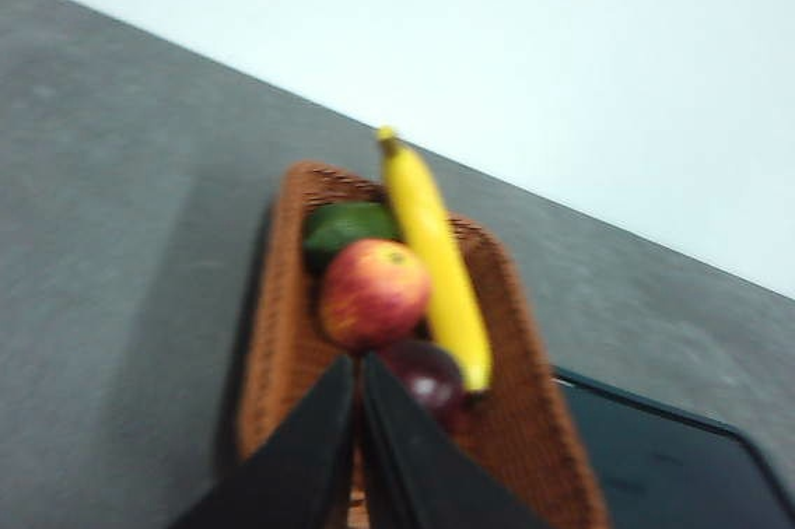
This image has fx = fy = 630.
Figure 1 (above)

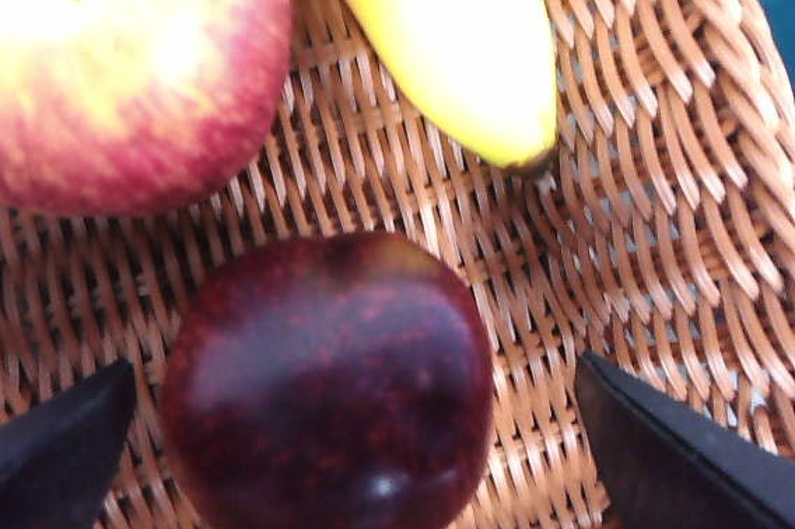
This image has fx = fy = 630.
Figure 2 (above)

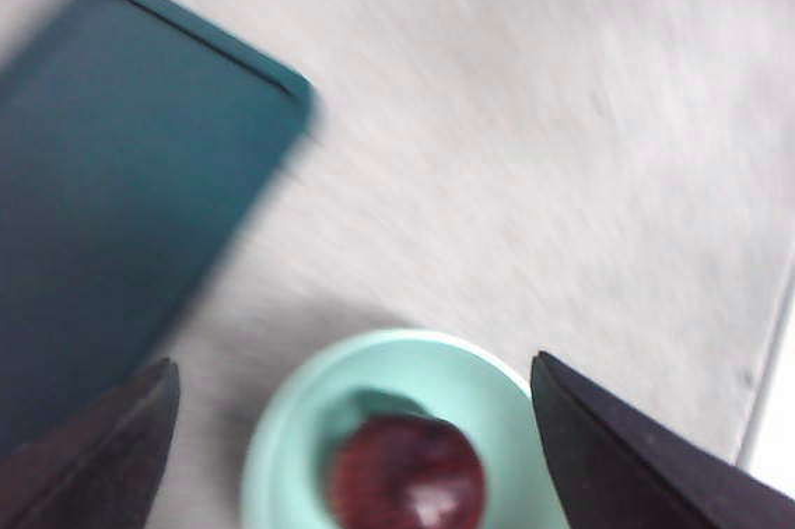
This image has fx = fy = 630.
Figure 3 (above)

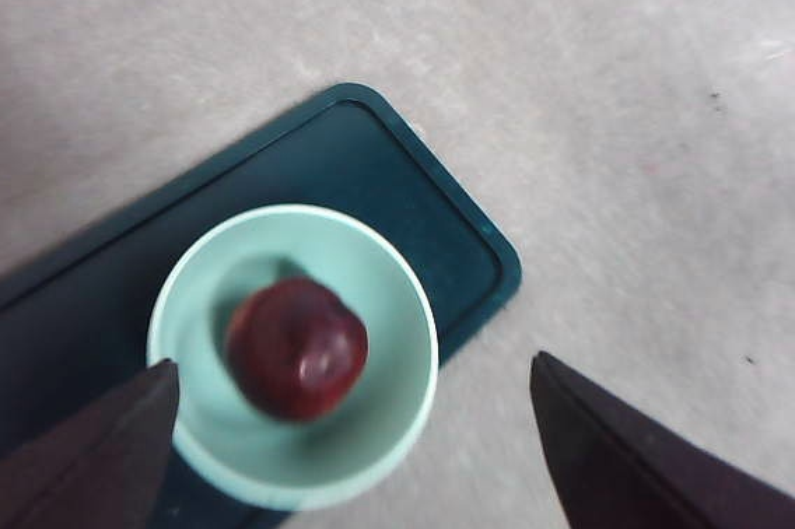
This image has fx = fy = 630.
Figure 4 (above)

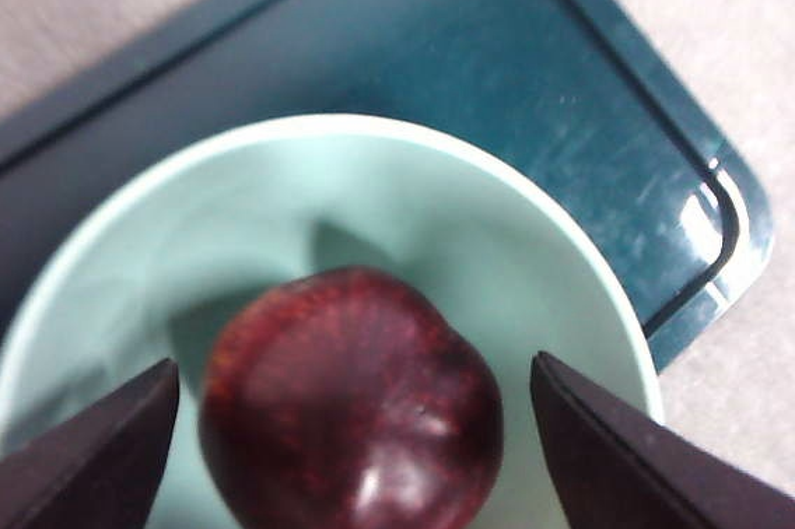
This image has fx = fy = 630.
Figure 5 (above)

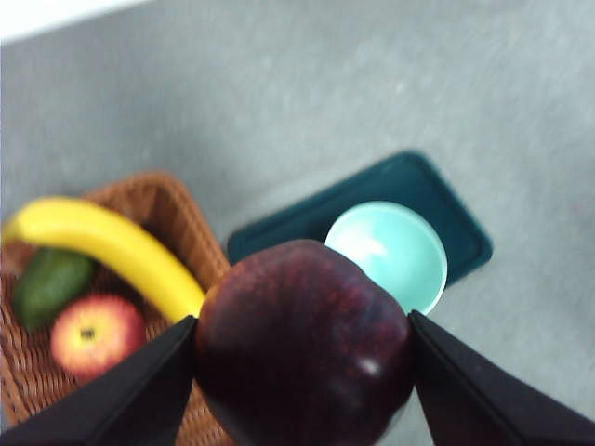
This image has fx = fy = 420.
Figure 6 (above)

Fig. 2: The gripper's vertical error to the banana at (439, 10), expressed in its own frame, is 66mm up.
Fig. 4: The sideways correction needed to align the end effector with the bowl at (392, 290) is 16mm right.
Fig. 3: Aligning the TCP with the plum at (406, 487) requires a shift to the right.
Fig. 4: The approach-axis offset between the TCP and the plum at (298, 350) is 121mm.
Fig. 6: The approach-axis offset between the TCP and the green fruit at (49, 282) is 209mm.
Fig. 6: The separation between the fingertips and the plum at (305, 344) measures 30mm.
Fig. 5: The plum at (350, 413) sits 104mm from the camera.
